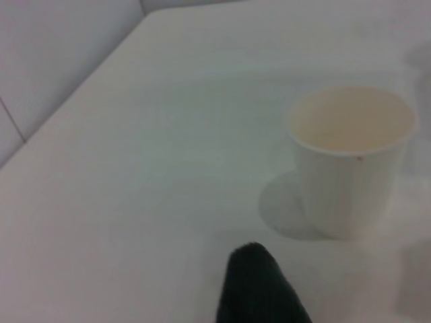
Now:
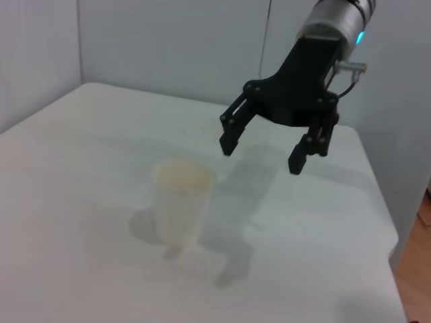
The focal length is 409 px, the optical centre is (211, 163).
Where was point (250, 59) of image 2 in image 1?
out of view
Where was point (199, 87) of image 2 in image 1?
out of view
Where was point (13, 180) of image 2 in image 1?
[85, 169]
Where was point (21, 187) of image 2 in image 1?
[97, 177]
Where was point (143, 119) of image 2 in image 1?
[232, 40]
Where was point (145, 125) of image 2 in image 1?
[238, 48]
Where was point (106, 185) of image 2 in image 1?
[208, 150]
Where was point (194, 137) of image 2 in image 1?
[312, 47]
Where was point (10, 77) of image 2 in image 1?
[52, 26]
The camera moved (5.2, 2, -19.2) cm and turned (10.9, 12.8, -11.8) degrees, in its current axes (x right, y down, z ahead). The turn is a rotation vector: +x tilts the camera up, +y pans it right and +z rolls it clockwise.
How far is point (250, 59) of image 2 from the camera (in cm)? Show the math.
In image 1: out of view, so can't triangulate
Depth by eye ≈ 82.7 cm
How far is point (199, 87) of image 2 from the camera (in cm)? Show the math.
In image 1: out of view, so can't triangulate
Depth by eye ≈ 87.5 cm
